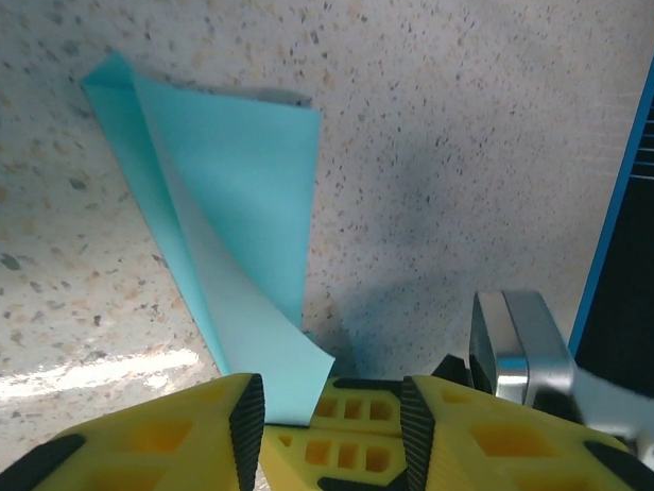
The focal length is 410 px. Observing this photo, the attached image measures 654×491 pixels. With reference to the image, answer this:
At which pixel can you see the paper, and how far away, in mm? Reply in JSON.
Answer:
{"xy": [242, 200], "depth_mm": 152}

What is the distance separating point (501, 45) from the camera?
0.24m

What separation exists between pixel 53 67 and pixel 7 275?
5.6 centimetres

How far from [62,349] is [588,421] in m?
0.15

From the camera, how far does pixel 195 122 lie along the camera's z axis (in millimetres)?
133

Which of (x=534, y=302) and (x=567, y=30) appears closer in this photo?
(x=534, y=302)

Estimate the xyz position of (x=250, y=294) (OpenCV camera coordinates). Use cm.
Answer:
(-2.9, 1.9, 15.7)

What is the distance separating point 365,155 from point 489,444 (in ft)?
0.46

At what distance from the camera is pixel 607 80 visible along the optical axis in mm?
388

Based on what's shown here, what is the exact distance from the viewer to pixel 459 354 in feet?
1.03

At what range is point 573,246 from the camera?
445 mm

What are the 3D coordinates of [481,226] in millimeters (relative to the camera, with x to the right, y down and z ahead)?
(107, -13, 286)

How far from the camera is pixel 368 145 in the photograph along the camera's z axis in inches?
7.48

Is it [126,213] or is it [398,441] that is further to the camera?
[398,441]

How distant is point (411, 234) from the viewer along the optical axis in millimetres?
230

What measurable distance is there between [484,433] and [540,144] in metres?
0.31

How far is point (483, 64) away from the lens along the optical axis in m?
0.24

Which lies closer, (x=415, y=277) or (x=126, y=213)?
(x=126, y=213)
